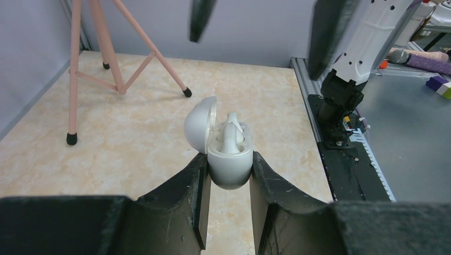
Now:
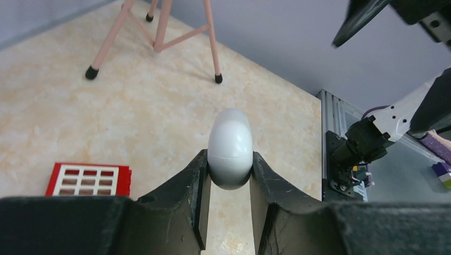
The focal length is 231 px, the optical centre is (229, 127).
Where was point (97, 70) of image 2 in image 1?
[75, 134]
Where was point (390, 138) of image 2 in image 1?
[357, 83]
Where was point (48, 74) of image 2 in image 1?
[36, 156]
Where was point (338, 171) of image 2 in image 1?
[330, 129]
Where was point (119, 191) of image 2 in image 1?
hidden
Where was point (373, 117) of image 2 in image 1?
[334, 70]
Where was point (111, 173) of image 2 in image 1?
hidden
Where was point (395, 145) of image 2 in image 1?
[381, 79]
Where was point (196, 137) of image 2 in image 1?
[184, 155]
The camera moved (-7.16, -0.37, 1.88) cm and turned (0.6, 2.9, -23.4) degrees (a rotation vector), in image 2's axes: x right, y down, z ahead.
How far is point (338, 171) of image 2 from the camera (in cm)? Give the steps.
Same point in image 1: (330, 129)
Lens distortion: small
Without the rotation = (330, 129) rotated by (-0.6, -2.9, 23.4) degrees = (307, 168)
Shift in x = 307 - 338 = -31 px
Pixels from centre = 307 - 229 = 78 px
Depth = (focal length * move right - pixels from centre * move ahead) / shift = (231 * (-7.16) - 78 * 1.88) / (-31) = (-1653.96 - 146.64) / (-31) = -1800.6 / (-31) = 58.1 cm
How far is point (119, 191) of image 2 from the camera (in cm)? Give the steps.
Same point in image 1: hidden, so can't triangulate
Depth ~ 32.6 cm
